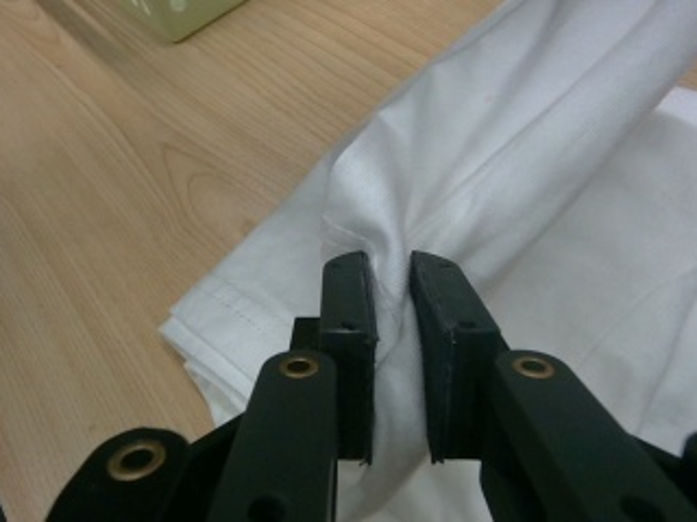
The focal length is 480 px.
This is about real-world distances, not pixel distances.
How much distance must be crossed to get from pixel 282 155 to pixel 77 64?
16.5 centimetres

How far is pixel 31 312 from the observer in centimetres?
19.9

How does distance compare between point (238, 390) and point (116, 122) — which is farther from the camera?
point (116, 122)

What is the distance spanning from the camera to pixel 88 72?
0.924 ft

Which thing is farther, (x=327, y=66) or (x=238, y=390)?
(x=327, y=66)

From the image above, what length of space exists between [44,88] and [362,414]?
30.2 cm

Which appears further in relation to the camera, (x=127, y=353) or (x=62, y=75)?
(x=62, y=75)

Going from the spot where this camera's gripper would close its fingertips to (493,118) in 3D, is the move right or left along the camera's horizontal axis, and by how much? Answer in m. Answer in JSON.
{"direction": "right", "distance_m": 0.033}

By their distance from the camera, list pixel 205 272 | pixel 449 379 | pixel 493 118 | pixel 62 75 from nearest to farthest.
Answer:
1. pixel 449 379
2. pixel 493 118
3. pixel 205 272
4. pixel 62 75

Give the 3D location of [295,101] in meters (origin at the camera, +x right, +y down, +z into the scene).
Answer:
(-0.027, -0.083, 0.244)

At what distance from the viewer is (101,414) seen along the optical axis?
0.17 metres

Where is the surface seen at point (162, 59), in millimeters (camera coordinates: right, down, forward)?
(-110, -119, 277)

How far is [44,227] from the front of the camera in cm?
22.3

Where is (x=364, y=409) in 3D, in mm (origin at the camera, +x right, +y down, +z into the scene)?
(3, 25, 79)

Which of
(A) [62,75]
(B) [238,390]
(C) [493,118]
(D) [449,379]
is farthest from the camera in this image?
(A) [62,75]

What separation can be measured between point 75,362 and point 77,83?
0.591 feet

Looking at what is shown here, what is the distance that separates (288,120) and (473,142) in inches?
5.04

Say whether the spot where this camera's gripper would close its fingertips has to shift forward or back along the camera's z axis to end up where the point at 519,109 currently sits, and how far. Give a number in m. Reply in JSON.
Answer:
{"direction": "forward", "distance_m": 0.021}

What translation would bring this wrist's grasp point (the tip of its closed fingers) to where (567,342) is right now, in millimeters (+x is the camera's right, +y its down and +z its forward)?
(67, 22, 50)

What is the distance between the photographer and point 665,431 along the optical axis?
0.475 ft

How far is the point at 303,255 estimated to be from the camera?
193 millimetres

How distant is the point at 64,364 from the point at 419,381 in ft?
0.52

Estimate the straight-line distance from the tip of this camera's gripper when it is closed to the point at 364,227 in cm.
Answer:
1.5

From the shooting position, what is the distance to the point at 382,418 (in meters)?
0.09

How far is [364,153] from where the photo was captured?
12.1cm

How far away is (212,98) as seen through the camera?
25.3 cm

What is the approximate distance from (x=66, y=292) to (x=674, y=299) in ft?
0.78
